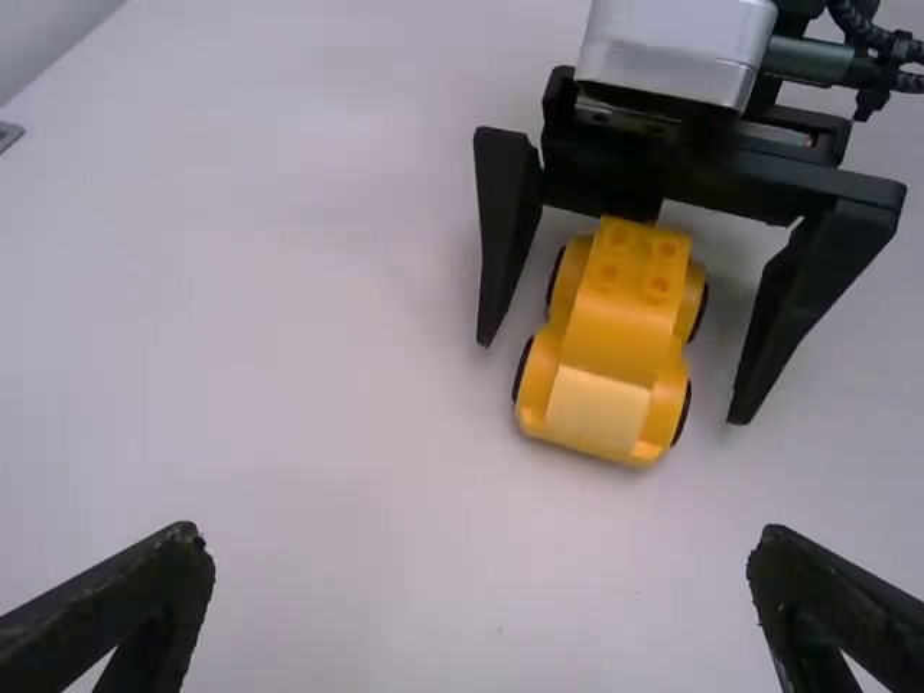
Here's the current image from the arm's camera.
1. my fingertips and the yellow curved block located at (604, 383): how far apart? Reply in plain English.
Distance from the claw tips to the yellow curved block located at (604, 383) is estimated at 10.8 cm.
